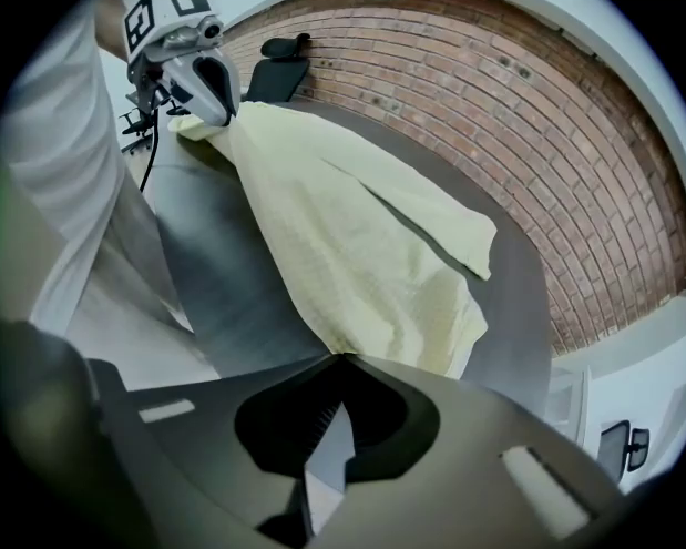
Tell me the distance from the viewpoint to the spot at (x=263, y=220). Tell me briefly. About 0.156 metres.
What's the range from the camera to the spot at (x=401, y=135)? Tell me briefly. 0.528 metres or so.
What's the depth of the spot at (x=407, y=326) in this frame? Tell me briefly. About 0.139 metres from the camera.
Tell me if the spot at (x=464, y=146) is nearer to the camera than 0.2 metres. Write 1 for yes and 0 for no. 0
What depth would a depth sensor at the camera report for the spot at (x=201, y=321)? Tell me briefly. 0.102 metres, roughly.
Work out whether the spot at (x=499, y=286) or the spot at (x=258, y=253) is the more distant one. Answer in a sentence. It's the spot at (x=499, y=286).
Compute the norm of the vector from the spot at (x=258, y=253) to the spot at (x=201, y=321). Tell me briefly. About 0.074 metres, straight-line.
